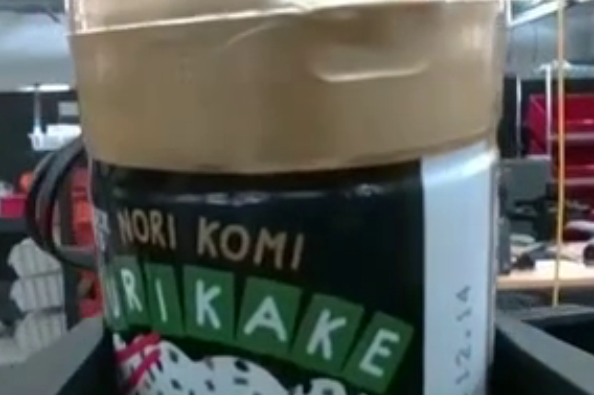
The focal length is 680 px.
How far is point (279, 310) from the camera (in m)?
0.08
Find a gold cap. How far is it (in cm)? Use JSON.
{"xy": [287, 49], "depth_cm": 6.8}
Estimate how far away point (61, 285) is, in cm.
275.6
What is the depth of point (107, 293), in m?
0.09
